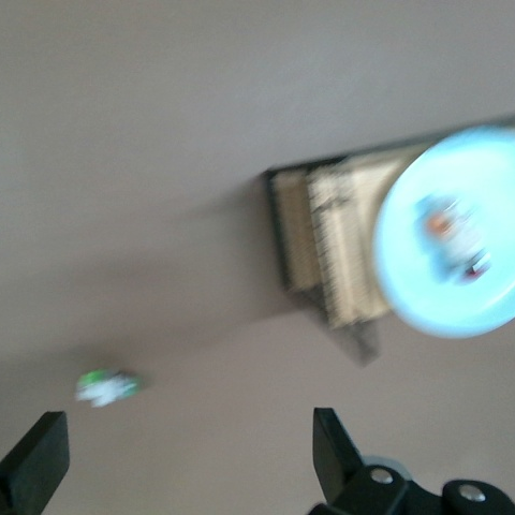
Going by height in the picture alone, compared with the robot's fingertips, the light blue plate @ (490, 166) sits higher.
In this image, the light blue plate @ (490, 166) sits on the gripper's right.
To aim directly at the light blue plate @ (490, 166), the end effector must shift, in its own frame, up.
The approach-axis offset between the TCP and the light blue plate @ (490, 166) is 22 centimeters.
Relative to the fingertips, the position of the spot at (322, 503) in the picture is lower.
